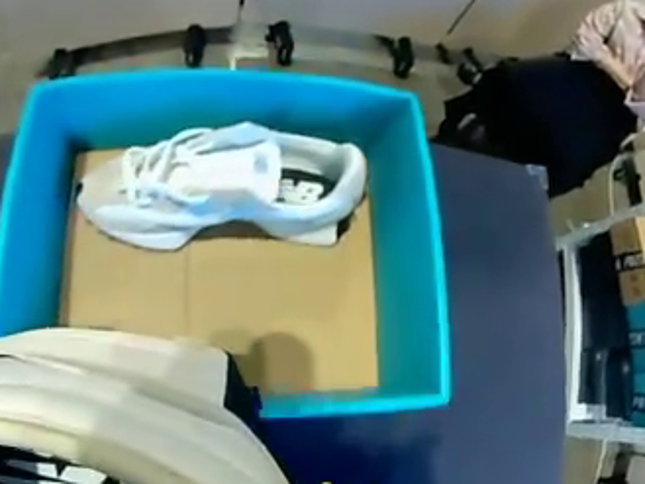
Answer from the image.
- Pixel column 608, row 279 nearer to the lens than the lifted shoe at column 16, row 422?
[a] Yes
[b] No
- b
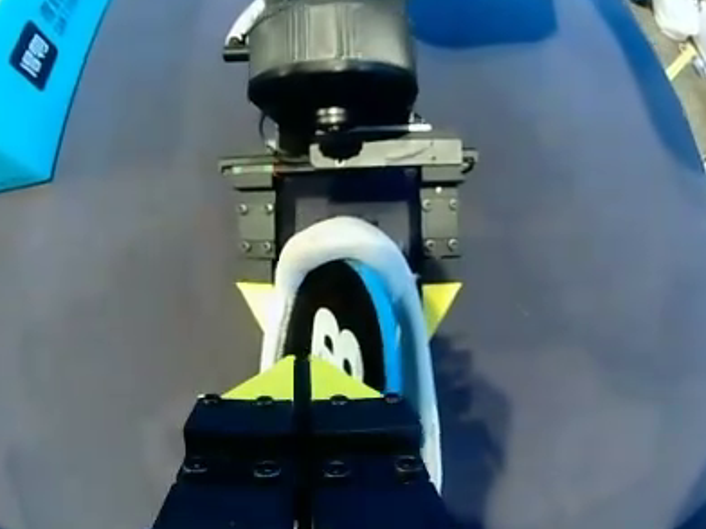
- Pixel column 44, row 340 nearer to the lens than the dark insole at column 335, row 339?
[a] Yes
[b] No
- b
